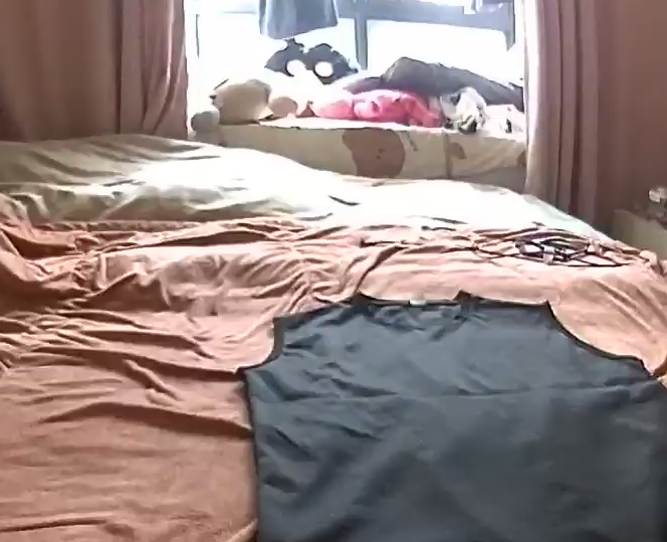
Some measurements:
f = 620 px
Estimate the camera's range to the spot at (246,253). No need to be exact. Answer: approx. 100 centimetres
Tell me the distance between the spot at (441,318) and the spot at (91,268). No need to be exact. Answer: approx. 53 centimetres
How far is the spot at (271,335) from me, looking through this camera? No need to be exact. Answer: approx. 77 centimetres
